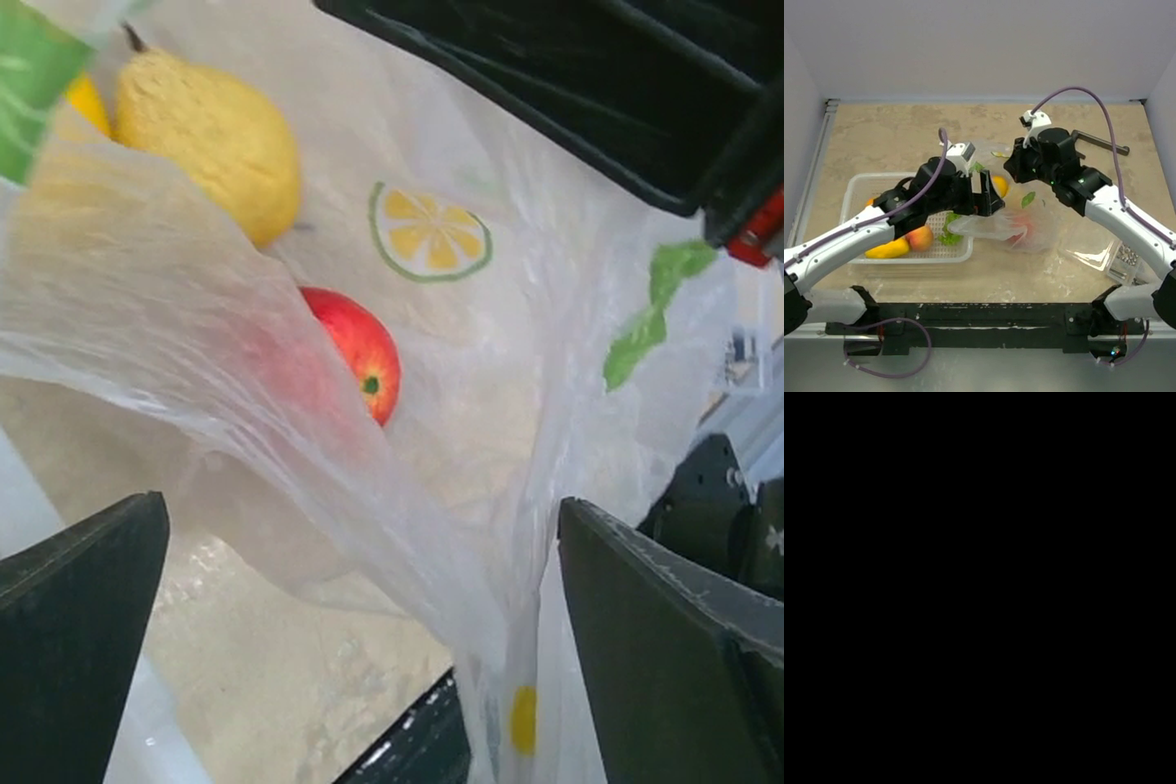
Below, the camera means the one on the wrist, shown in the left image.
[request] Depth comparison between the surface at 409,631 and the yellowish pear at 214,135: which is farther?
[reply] The surface at 409,631.
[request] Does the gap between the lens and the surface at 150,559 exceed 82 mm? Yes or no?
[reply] Yes.
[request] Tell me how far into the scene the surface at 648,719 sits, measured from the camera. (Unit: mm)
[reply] Approx. 97 mm.
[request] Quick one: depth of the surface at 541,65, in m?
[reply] Approx. 0.119 m.
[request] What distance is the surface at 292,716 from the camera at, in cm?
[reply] Approx. 34.3 cm.
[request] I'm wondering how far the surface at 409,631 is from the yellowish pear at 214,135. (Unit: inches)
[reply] Approx. 10.6 in.
